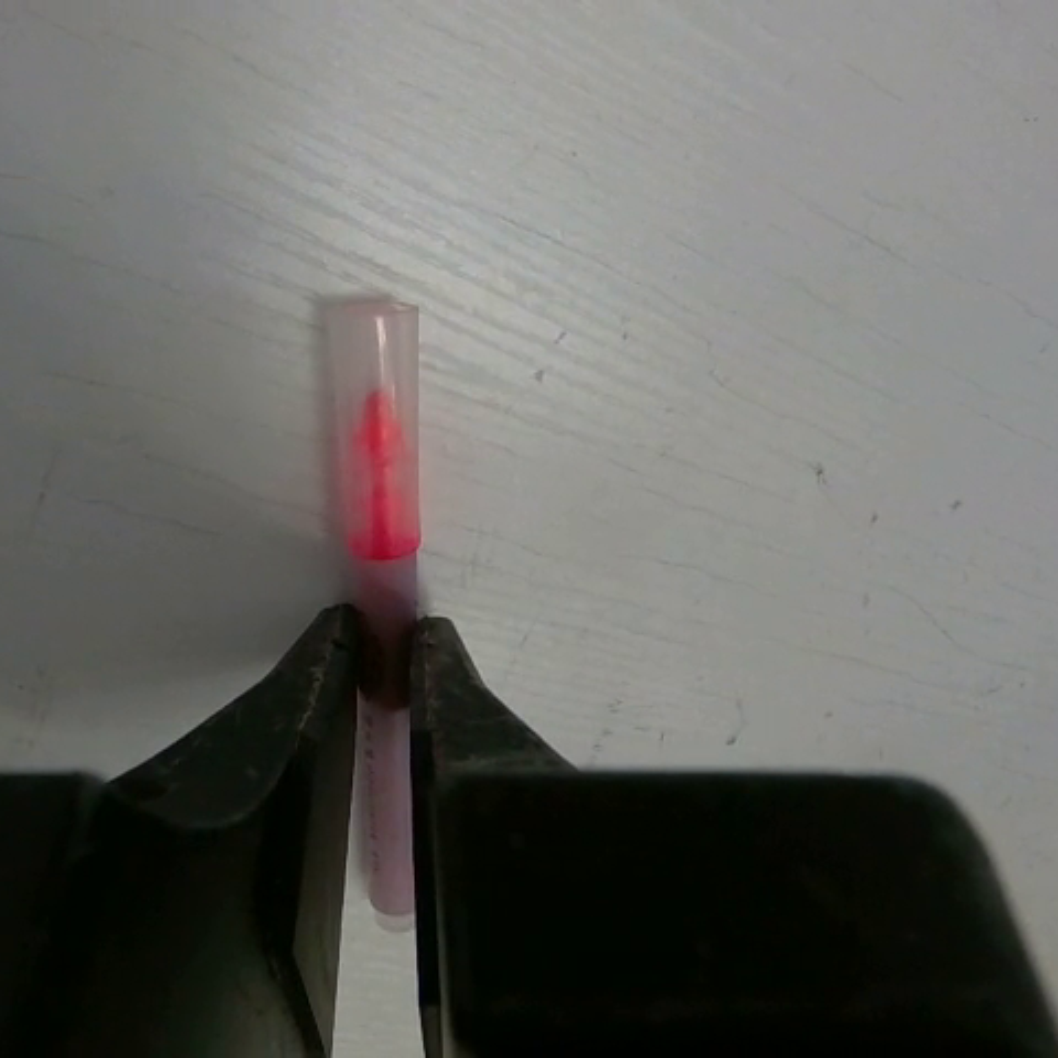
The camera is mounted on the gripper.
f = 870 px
Q1. The pen cap near (x=371, y=331) — how wide is it in reality, in centimetres?
A1. 1.2

Q2. Let me know the length of the pen cap near (x=371, y=331). Give it in centimetres.
A2. 4.1

Q3. please estimate depth for the pen cap near (x=371, y=331)
Give it in centimetres.
A3. 13.2

